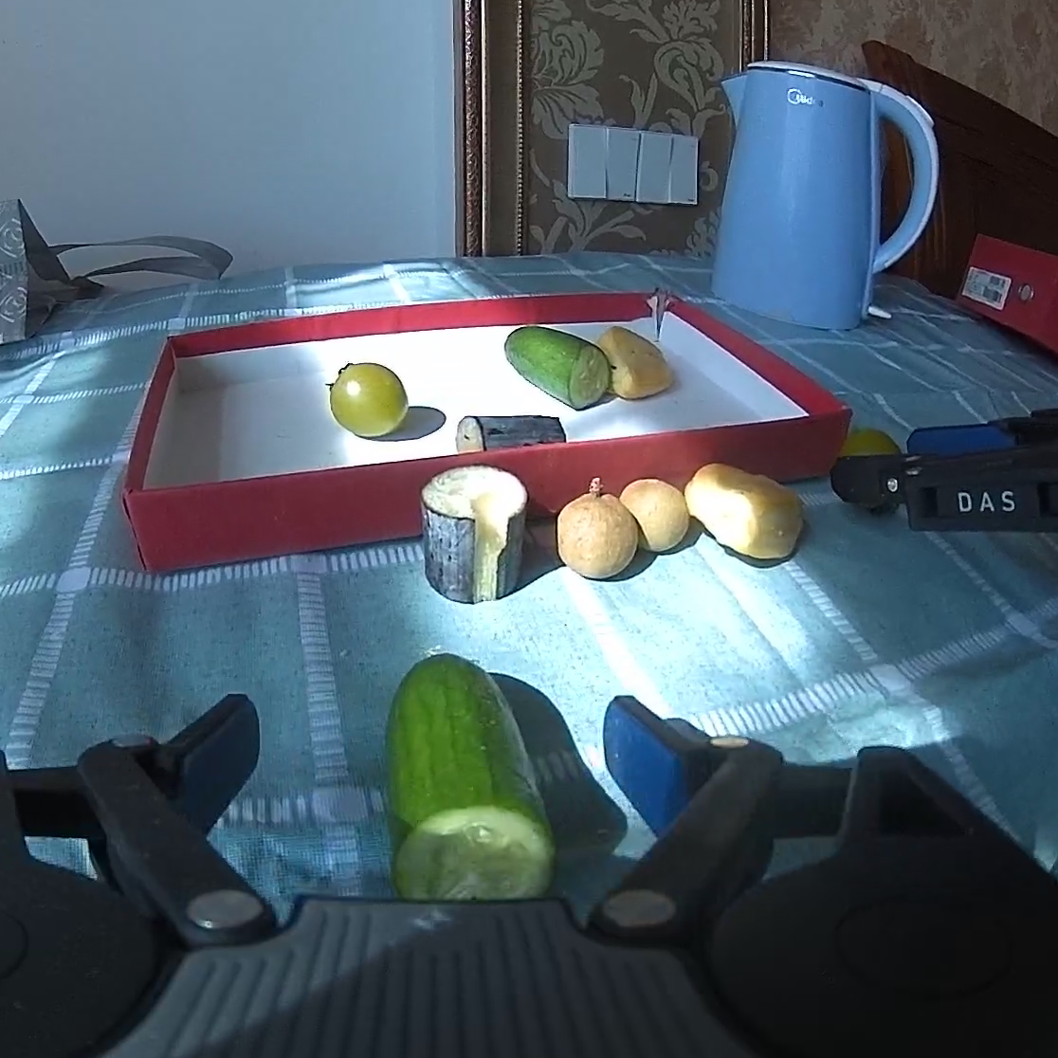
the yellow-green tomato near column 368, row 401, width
It measures about 3.5 centimeters.

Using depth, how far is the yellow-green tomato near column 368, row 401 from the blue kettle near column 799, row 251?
It comes to 43.3 centimeters.

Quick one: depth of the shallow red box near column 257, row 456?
Roughly 31.5 centimeters.

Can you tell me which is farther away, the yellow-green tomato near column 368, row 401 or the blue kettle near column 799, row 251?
The more distant is the blue kettle.

